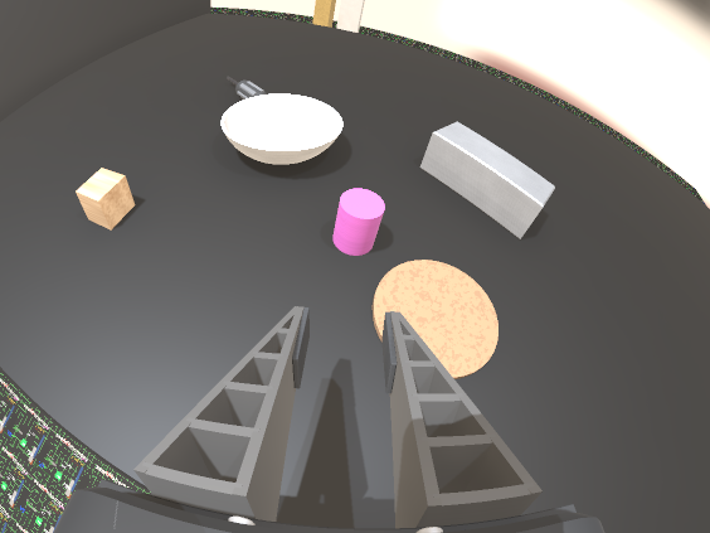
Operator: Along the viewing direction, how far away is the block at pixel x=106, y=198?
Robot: 20.1 cm
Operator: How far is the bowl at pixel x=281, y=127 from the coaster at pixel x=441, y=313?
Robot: 23.5 cm
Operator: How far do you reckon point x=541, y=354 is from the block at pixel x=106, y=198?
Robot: 33.2 cm
